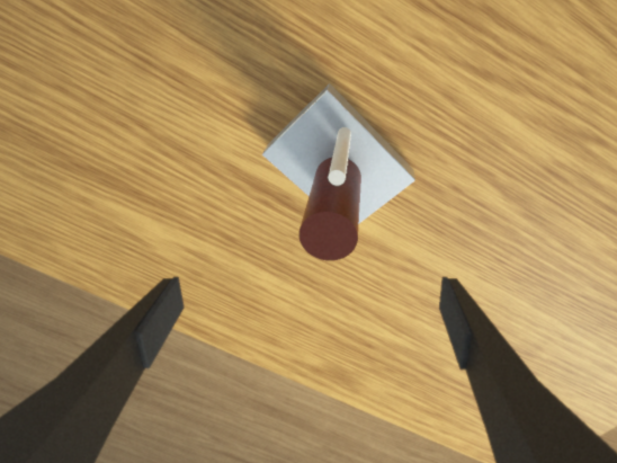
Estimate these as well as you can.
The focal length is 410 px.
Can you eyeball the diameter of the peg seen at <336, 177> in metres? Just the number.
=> 0.007
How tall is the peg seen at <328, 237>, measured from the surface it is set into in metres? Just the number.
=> 0.060
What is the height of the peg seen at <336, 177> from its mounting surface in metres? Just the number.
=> 0.054
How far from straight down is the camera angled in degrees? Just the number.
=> 35
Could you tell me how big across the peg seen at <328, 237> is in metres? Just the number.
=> 0.027
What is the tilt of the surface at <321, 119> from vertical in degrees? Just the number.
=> 90
